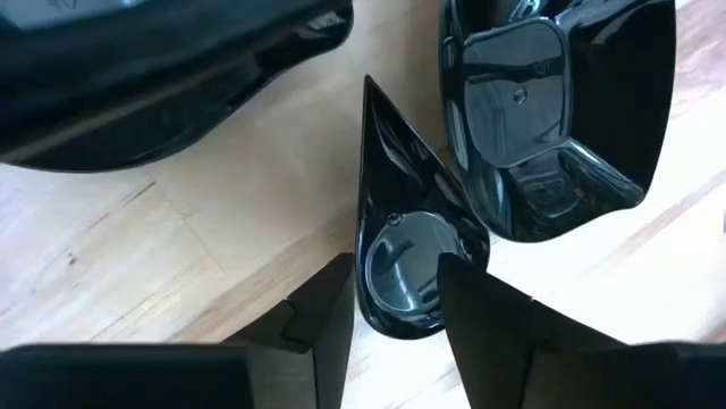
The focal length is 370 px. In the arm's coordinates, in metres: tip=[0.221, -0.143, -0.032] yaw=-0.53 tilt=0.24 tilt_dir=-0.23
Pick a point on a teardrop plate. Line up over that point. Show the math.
Teardrop plate: pixel (399, 252)
Spot straight below the gripper: (399, 272)
Error right in the picture: about 0.001 m
Error up in the picture: about 0.006 m
Picture right, in the arm's axes = (cos(yaw), sin(yaw)) = (cos(-0.53), sin(-0.53)) = (0.863, -0.506)
Picture up, in the arm's axes = (-sin(yaw), cos(yaw)) = (0.506, 0.863)
Move = error right * picture right + error up * picture up = 0.001 * (0.863, -0.506) + 0.006 * (0.506, 0.863) = (0.004, 0.005) m
Target = tip + move = (0.221, -0.143) + (0.004, 0.005) = (0.225, -0.138) m
Length of the move = sqrt(0.004^2 + 0.005^2) = 0.006 m
Already lined up (within 0.02 m)? 0.006 < 0.02, so yes
